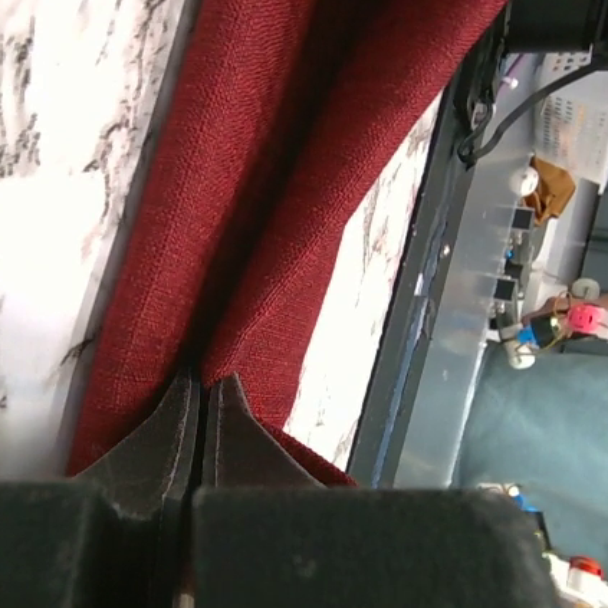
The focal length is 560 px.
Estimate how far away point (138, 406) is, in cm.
12.5
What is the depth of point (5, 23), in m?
0.091
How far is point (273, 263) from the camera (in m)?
0.144
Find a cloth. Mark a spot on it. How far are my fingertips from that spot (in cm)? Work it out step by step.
Where the fingertips would meet: at (212, 382), depth ≈ 14.9 cm
Cloth: at (588, 430), depth ≈ 90.2 cm
Forward = object depth - fingertip depth = 90.2 - 14.9 = 75.3 cm
Right of the fingertips ≈ 57.6 cm
Down from the fingertips ≈ 17.4 cm
Distance = √(forward² + right² + down²) = √(75.3² + 57.6² + 17.4²) = 96.4 cm
